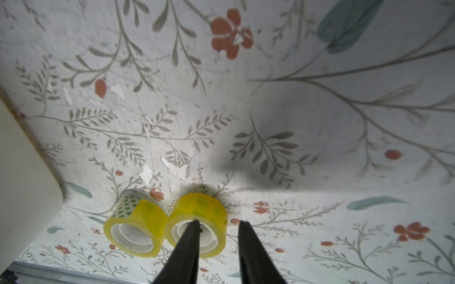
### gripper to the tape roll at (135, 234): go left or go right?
Left

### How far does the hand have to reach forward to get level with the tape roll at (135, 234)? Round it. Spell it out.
Three centimetres

